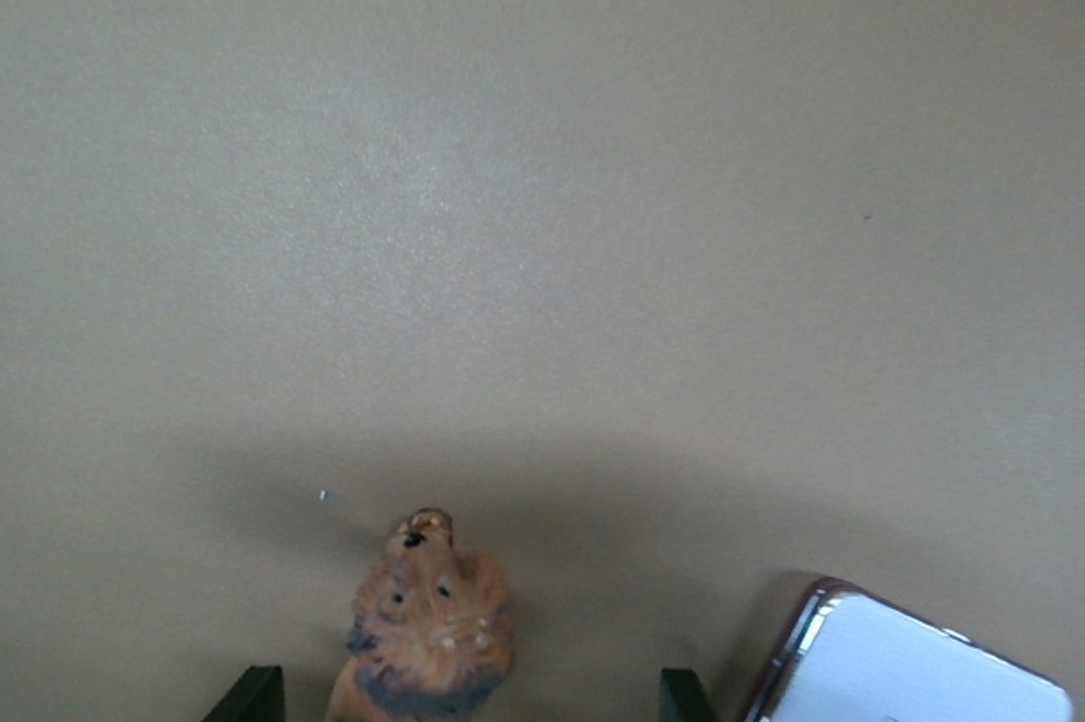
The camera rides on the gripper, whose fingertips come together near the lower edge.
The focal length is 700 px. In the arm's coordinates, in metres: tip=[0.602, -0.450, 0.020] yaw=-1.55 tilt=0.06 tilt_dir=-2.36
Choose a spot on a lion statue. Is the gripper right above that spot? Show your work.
Lion statue: pixel (413, 661)
Spot straight below the gripper: (473, 689)
Offset right in the image ≈ -0.012 m
Offset up in the image ≈ 0.015 m
Image right, in the arm's axes = (cos(yaw), sin(yaw)) = (cos(-1.55), sin(-1.55)) = (0.021, -1.000)
Image up, in the arm's axes = (-sin(yaw), cos(yaw)) = (1.000, 0.021)
Move = offset right × image right + offset up × image up = -0.012 × (0.021, -1.000) + 0.015 × (1.000, 0.021) = (0.015, 0.012) m
Target = tip + move = (0.602, -0.450) + (0.015, 0.012) = (0.617, -0.438) m
Length of the move = √(0.015² + 0.012²) = 0.019 m
Lined up (within 0.02 m)? 0.019 < 0.02, so yes
